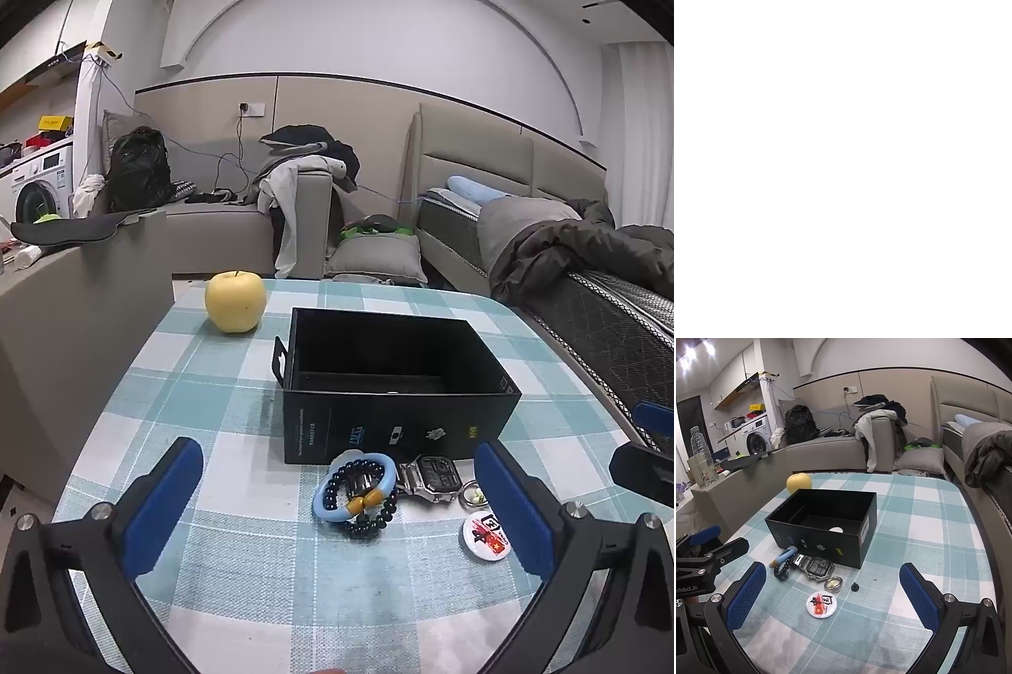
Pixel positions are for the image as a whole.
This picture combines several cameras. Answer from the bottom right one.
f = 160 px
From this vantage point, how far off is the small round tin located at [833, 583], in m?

0.209

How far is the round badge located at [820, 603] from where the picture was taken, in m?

0.182

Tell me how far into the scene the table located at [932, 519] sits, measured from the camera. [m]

0.305

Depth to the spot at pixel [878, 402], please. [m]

1.215

